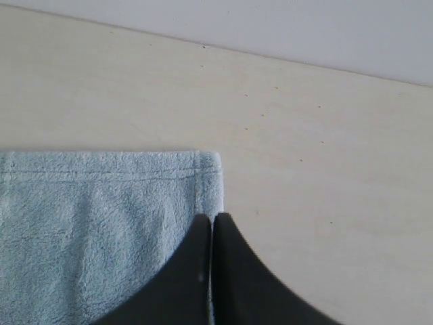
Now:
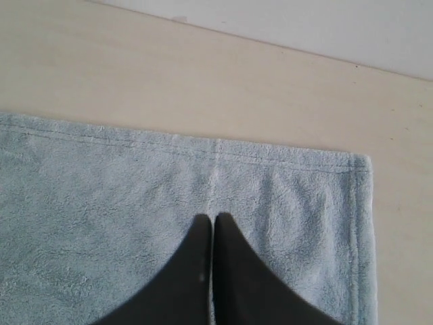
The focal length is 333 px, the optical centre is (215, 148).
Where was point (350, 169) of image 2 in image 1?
[195, 172]
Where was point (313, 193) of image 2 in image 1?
[148, 211]
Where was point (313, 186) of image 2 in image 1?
[148, 201]
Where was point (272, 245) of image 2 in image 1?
[86, 297]
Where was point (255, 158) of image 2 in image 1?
[66, 174]
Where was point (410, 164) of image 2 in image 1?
[266, 157]
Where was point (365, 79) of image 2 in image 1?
[212, 60]
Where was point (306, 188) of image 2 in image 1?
[139, 205]
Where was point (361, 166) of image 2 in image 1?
[208, 166]
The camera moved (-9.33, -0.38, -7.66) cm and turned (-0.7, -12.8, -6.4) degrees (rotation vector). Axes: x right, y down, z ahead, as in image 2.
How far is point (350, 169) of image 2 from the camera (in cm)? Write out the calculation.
Match in image 1: (195, 172)
Lens distortion: small
Corrected for the turn = (195, 172) rotated by (0.7, 12.8, 6.4) degrees = (267, 170)
Parallax in x = 267 - 350 = -83 px
Pixels from centre = 267 - 215 = 52 px
Depth = (focal length * move right - pixels from centre * move ahead) / parallax = (333 * (-9.33) - 52 * (-7.66)) / (-83) = (-3106.89 - (-398.32)) / (-83) = -2708.57 / (-83) = 32.6 cm
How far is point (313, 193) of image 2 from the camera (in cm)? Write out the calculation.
Match in image 1: (148, 211)
Lens distortion: small
Corrected for the turn = (148, 211) rotated by (0.7, 12.8, 6.4) degrees = (217, 202)
Parallax in x = 217 - 313 = -96 px
Pixels from centre = 217 - 215 = 2 px
Depth = (focal length * move right - pixels from centre * move ahead) / parallax = (333 * (-9.33) - 2 * (-7.66)) / (-96) = (-3106.89 - (-15.32)) / (-96) = -3091.57 / (-96) = 32.2 cm
